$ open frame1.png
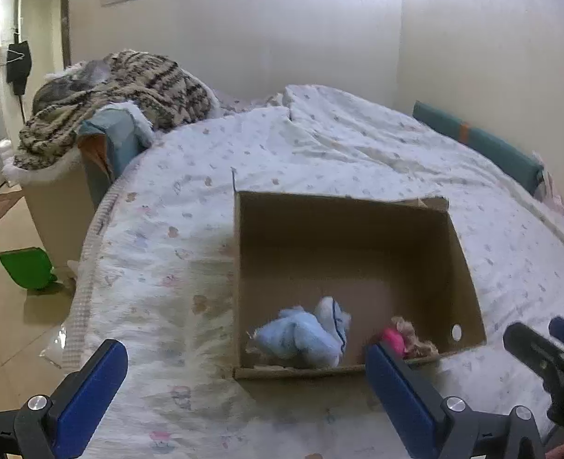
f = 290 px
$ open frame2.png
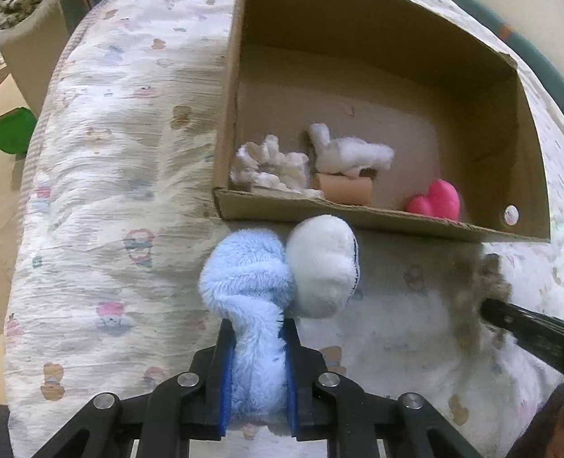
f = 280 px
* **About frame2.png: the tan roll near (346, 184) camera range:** 21.1 cm.
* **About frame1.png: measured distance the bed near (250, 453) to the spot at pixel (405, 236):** 33.5 cm.
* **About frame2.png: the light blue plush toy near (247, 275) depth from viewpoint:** 10.7 cm.
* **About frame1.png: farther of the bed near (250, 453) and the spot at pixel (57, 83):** The spot at pixel (57, 83).
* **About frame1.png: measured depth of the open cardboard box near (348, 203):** 32.6 cm.
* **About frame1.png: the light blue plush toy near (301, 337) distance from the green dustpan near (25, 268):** 113.1 cm.
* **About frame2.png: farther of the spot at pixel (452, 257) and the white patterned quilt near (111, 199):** The spot at pixel (452, 257).
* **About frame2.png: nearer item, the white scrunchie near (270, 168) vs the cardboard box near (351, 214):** The cardboard box.
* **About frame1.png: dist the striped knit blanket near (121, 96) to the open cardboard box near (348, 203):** 60.7 cm.
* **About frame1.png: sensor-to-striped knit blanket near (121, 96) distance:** 57.1 cm.
